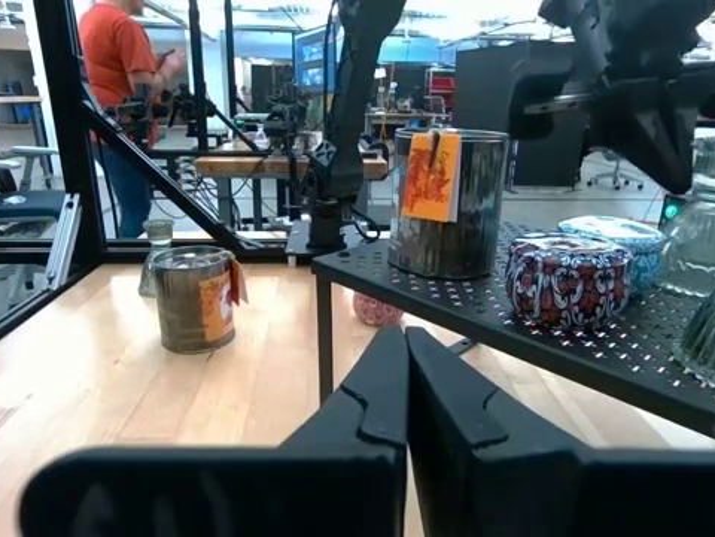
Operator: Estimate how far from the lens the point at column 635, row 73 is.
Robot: 32.9 cm
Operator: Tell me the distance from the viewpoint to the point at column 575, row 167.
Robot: 349.2 cm
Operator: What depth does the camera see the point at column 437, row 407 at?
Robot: 7.5 cm
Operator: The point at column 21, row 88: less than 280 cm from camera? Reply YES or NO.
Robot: NO
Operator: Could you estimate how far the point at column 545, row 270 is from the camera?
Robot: 26.1 cm
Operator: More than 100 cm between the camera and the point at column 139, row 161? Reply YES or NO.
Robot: NO
